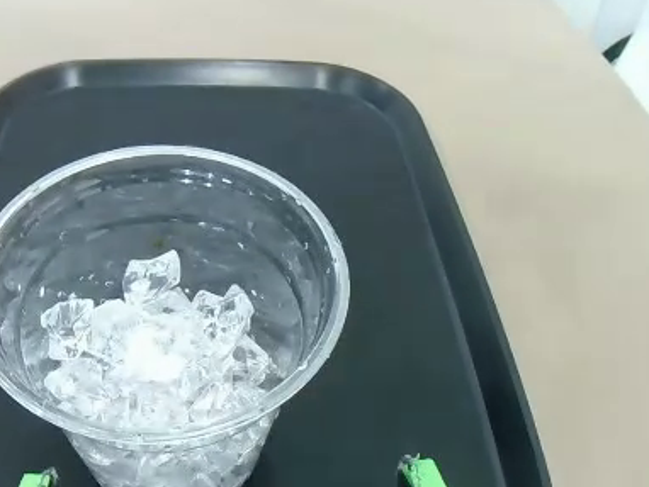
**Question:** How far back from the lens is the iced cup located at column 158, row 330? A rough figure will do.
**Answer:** 0.16 meters

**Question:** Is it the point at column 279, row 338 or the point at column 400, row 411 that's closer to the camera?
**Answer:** the point at column 279, row 338

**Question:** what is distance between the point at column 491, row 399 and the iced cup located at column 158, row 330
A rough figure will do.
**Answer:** 0.15 meters

